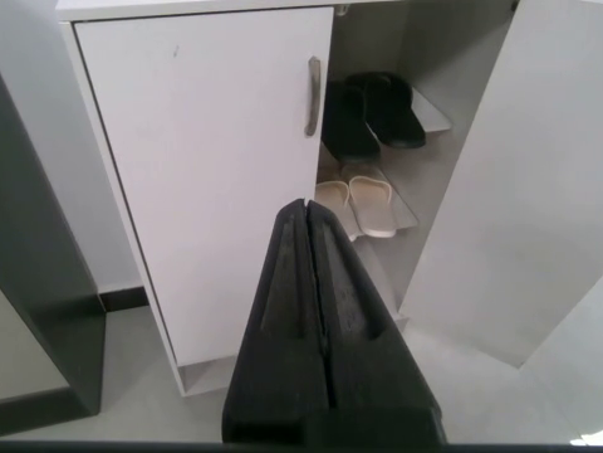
The scene depth at the spot at pixel (165, 371) is 38.9 in.
The scene depth at the spot at pixel (76, 263) is 35.9 in.
The scene depth at the spot at pixel (167, 390) is 37.7 in.
